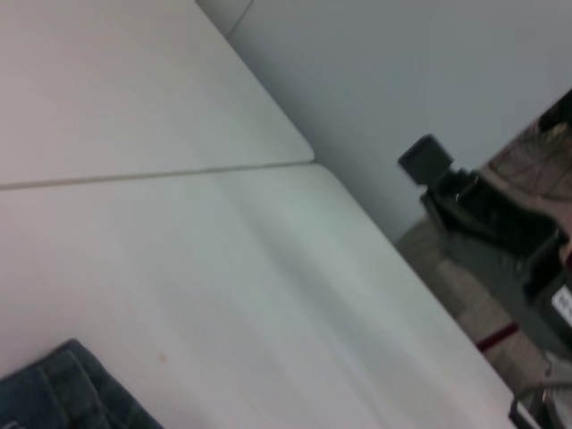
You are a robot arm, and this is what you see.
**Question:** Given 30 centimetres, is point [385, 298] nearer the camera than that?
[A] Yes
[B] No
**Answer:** B

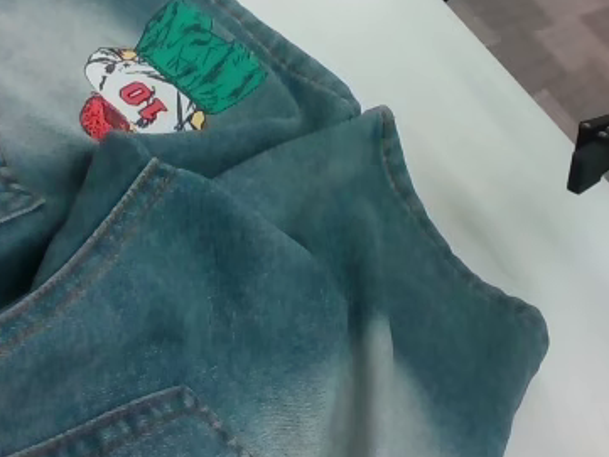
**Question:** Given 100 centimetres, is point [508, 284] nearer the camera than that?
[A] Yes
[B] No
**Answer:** A

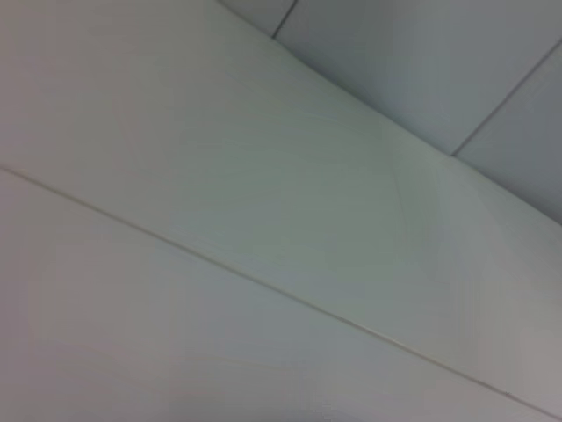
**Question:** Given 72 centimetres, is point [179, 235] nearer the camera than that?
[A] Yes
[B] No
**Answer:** A

